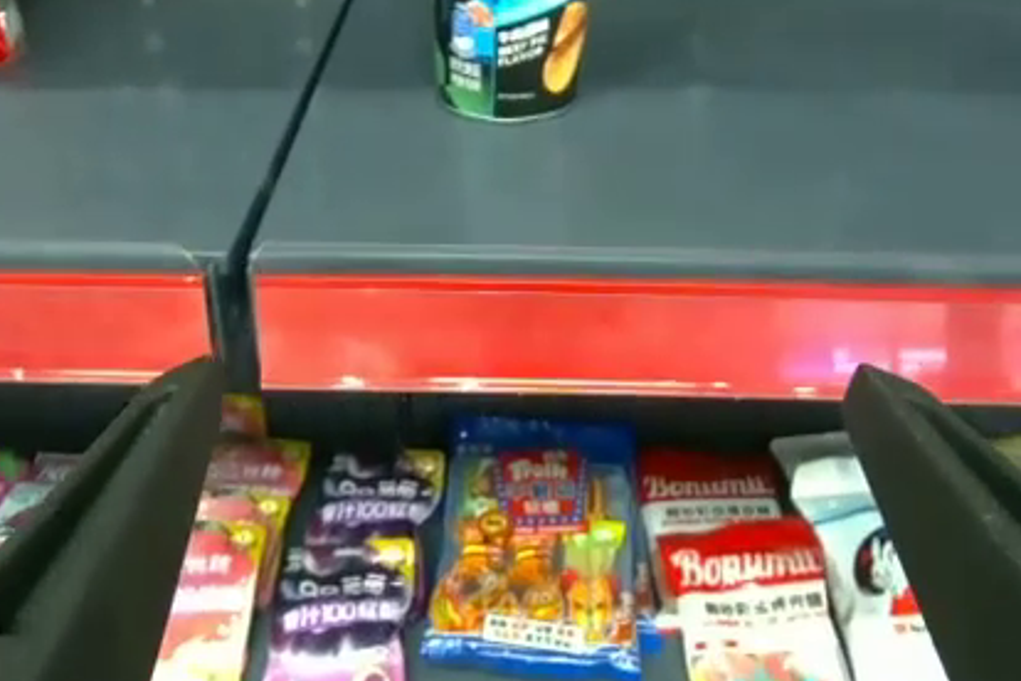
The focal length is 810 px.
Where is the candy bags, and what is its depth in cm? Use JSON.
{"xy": [531, 548], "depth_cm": 63.0}
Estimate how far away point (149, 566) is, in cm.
9.8
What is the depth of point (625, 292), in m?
0.266
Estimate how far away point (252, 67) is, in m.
0.387
